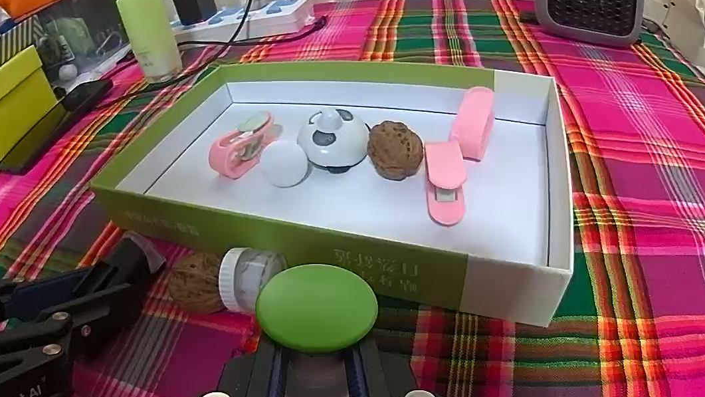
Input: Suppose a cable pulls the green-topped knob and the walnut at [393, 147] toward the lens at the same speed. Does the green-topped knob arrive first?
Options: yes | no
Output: yes
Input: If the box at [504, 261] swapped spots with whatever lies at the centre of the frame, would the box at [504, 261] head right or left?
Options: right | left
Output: left
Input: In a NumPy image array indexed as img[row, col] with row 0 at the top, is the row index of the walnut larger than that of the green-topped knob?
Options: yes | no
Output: no
